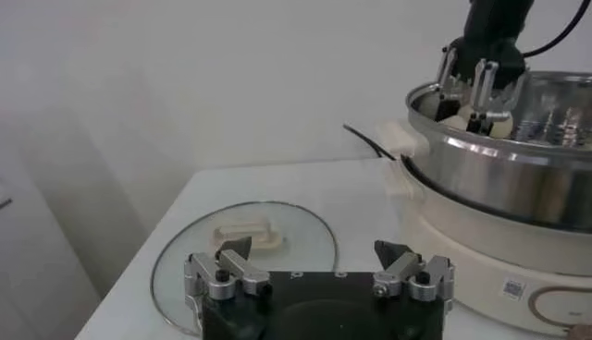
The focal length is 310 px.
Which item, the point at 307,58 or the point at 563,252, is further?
the point at 307,58

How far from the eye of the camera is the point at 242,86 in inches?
25.90

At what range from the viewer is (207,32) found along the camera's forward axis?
2.000 feet

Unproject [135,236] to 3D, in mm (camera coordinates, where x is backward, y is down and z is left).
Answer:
(-877, 190, 470)

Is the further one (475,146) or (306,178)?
(306,178)

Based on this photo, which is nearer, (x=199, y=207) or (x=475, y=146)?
(x=475, y=146)

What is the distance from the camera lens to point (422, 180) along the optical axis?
1.088 feet

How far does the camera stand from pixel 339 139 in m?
0.705

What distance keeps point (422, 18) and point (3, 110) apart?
95.1 cm

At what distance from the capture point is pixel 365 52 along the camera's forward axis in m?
0.614

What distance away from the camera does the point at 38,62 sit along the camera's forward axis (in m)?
0.654

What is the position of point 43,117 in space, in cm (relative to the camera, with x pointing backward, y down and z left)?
(-71.3, -12.7, 60.1)

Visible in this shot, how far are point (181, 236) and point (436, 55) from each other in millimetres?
596

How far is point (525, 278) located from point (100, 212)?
3.098 ft

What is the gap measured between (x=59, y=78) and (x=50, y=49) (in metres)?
0.059

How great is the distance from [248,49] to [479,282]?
0.559 m

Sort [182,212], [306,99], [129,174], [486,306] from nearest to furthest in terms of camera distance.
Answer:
[486,306] < [182,212] < [306,99] < [129,174]

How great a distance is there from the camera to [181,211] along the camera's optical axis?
0.601 meters

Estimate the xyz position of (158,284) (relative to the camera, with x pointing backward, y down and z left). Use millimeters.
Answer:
(-432, 161, 199)

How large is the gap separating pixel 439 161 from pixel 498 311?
0.563 feet

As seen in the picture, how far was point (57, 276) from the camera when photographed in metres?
0.699

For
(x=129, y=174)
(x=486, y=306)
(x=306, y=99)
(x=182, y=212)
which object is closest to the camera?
(x=486, y=306)

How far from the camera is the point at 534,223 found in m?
0.251
